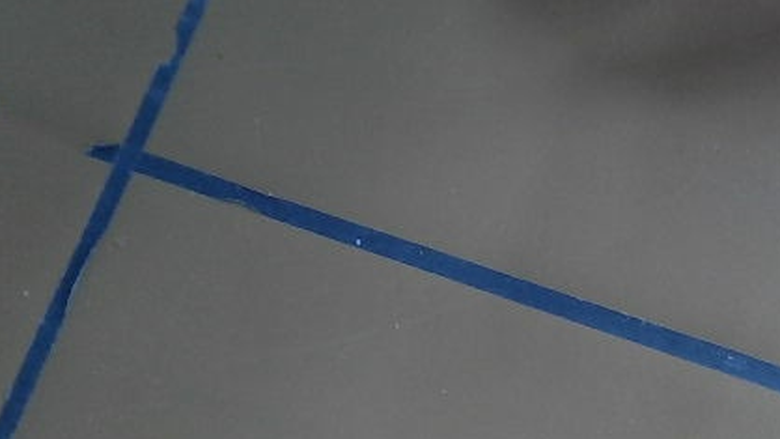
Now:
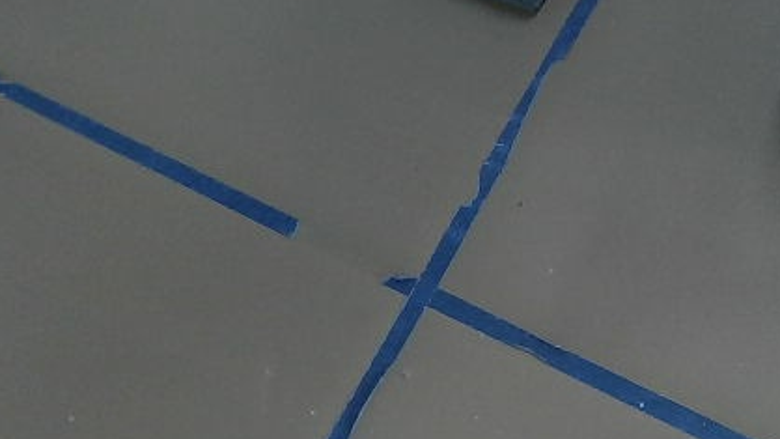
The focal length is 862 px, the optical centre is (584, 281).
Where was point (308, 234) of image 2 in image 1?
[5, 112]
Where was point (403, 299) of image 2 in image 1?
[108, 167]
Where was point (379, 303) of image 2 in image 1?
[84, 174]
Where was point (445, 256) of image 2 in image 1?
[147, 119]
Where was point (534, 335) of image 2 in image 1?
[245, 187]
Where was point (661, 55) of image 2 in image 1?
out of view
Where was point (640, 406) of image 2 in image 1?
[358, 243]
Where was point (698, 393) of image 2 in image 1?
[414, 223]
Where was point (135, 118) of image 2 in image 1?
out of view
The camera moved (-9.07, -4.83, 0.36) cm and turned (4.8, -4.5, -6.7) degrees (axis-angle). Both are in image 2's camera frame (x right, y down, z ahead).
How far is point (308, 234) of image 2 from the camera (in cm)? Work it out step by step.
In image 1: (5, 112)
Lens distortion: small
Without the rotation = (5, 112) rotated by (-4.8, 4.5, 6.7) degrees = (124, 134)
Shift in x = 124 − 308 = -184 px
Pixels from centre = 124 − 584 = -460 px
Depth = (focal length × move right − pixels from centre × move ahead) / shift = (862 × (-9.07) − (-460) × 0.36) / (-184) = (-7818.34 − (-165.6)) / (-184) = -7652.74 / (-184) = 41.6 cm
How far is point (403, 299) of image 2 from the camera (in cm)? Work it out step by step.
In image 1: (108, 167)
Lens distortion: small
Without the rotation = (108, 167) rotated by (-4.8, 4.5, 6.7) degrees = (208, 194)
Shift in x = 208 − 403 = -195 px
Pixels from centre = 208 − 584 = -376 px
Depth = (focal length × move right − pixels from centre × move ahead) / shift = (862 × (-9.07) − (-376) × 0.36) / (-195) = (-7818.34 − (-135.36)) / (-195) = -7682.98 / (-195) = 39.4 cm
